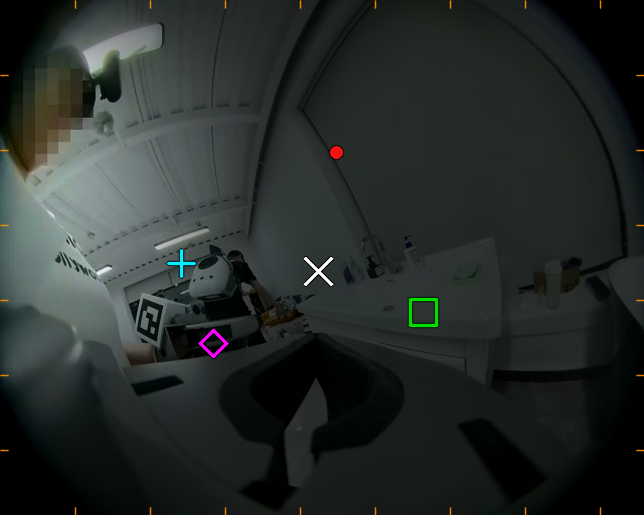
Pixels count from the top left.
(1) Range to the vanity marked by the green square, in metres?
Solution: Around 0.32 m.
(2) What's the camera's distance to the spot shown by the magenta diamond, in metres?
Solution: Around 0.16 m.
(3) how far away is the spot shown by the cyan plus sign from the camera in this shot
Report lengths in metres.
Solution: Around 3.30 m.
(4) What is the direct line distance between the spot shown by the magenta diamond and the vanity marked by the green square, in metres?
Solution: Around 0.42 m.
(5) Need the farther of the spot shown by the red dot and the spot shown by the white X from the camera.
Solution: The spot shown by the white X.
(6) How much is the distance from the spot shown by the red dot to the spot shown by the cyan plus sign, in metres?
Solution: Around 4.58 m.
